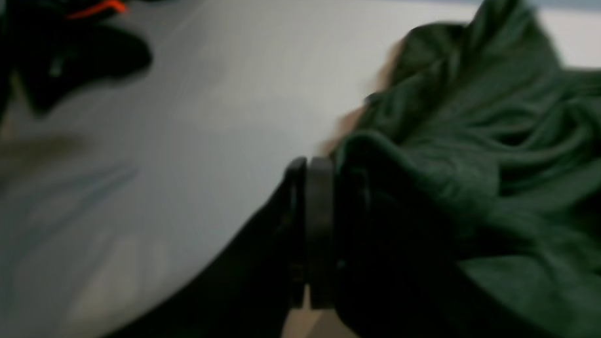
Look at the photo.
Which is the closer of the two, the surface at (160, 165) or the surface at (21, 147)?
the surface at (160, 165)
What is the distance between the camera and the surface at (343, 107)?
approximately 37.9cm
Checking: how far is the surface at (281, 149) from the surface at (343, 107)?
approximately 8.0cm
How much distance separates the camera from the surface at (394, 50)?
approximately 41.6cm
